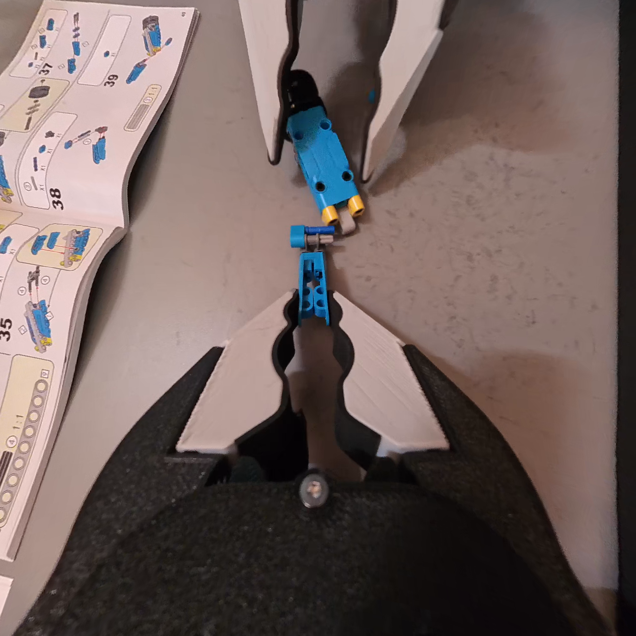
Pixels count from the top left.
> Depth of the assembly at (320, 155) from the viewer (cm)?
Maybe 15.2 cm.
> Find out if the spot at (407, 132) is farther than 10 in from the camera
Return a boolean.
False
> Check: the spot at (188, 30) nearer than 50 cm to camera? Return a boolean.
True
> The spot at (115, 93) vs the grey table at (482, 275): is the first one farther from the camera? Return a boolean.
True
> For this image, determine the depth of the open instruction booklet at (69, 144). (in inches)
6.7 in or so.
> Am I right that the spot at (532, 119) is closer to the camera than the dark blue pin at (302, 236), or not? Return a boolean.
False
